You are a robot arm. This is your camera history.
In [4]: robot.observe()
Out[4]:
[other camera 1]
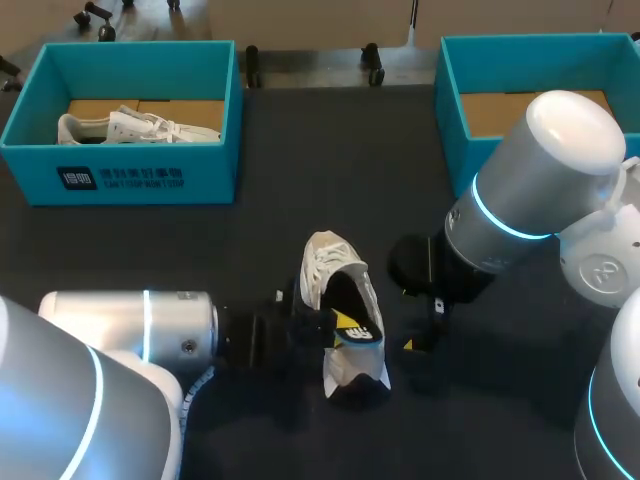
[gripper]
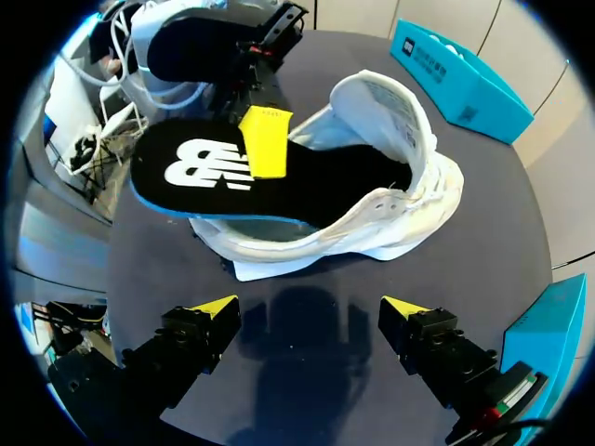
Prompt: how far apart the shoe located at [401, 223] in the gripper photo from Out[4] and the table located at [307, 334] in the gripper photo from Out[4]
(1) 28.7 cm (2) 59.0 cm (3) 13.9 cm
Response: 3

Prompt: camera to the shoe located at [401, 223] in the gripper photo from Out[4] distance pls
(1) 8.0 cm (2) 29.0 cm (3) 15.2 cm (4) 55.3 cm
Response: 3

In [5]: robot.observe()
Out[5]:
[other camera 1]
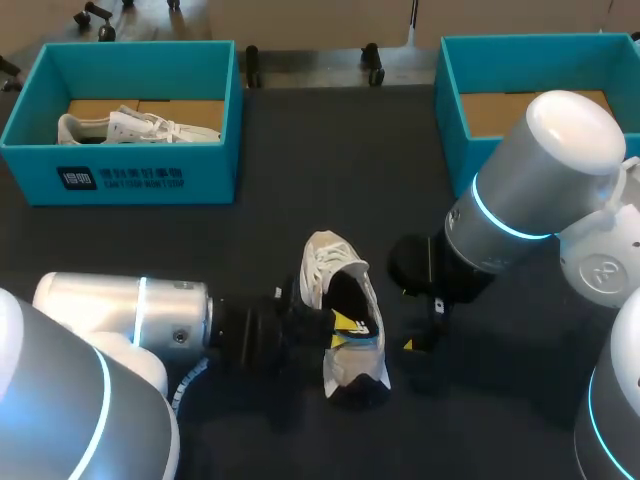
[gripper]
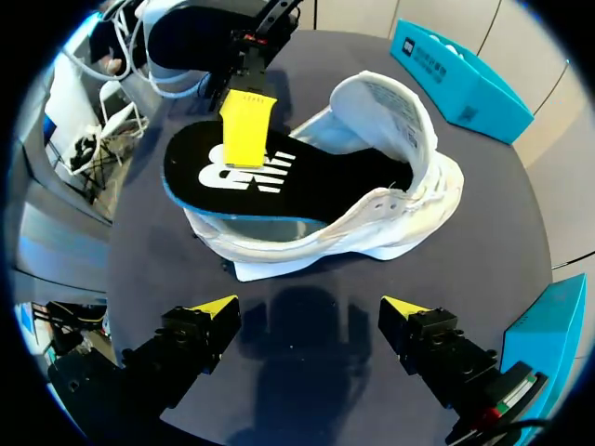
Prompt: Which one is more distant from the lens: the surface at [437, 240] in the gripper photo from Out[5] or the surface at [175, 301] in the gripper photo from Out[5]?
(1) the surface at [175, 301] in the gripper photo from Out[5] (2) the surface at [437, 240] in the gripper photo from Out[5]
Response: 2

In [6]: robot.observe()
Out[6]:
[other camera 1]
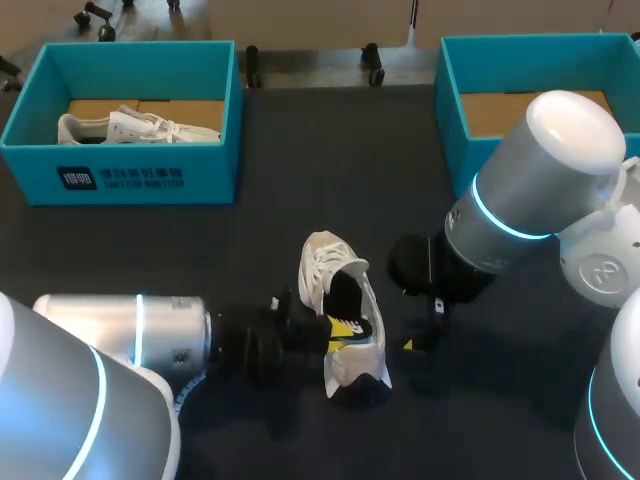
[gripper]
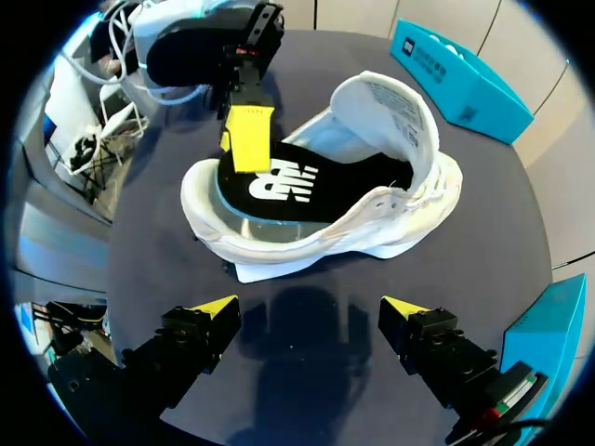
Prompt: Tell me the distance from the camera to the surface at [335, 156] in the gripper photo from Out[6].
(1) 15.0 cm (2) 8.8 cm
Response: 1

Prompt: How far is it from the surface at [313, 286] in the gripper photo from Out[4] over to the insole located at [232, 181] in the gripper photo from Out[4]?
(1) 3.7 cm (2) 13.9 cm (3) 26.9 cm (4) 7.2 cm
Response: 2

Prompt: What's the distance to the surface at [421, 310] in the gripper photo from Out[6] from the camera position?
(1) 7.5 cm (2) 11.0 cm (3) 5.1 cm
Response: 1

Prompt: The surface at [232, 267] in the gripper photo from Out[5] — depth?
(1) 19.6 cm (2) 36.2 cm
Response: 1

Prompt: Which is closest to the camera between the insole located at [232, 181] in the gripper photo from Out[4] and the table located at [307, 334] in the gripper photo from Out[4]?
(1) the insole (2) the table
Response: 1

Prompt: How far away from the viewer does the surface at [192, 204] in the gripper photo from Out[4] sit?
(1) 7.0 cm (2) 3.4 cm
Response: 1

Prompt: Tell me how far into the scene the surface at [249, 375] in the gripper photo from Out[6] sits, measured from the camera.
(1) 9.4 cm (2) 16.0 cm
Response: 2

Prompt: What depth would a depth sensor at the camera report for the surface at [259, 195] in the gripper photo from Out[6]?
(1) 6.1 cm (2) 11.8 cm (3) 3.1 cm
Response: 2

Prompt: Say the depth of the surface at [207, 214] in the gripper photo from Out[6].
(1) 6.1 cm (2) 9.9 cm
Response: 2

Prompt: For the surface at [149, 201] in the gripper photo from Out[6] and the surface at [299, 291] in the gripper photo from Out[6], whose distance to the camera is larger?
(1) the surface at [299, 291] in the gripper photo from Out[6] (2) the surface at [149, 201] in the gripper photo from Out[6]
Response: 2

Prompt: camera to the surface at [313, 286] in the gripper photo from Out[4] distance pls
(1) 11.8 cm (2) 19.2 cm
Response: 2

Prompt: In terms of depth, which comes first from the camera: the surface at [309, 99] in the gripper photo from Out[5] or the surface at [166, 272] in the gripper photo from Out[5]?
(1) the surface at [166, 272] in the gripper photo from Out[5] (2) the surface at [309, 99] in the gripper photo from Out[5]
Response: 1

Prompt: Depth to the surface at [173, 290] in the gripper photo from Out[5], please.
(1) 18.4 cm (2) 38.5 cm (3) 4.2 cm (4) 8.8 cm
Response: 1

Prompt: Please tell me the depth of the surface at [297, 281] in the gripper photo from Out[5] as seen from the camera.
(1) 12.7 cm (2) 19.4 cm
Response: 2

